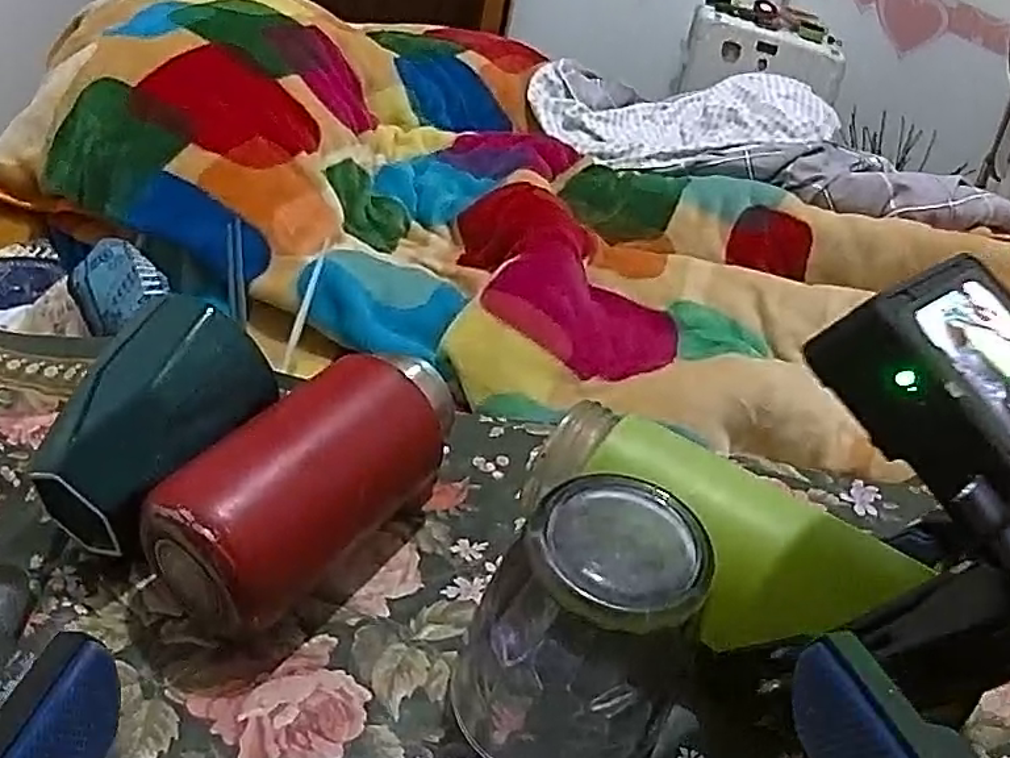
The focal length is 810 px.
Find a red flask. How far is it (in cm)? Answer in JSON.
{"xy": [254, 521], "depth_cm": 24.4}
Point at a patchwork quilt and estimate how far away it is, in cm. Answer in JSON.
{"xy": [378, 178], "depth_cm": 79.6}
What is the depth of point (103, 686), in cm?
10.4
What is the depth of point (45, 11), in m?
1.540
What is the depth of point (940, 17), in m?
1.717
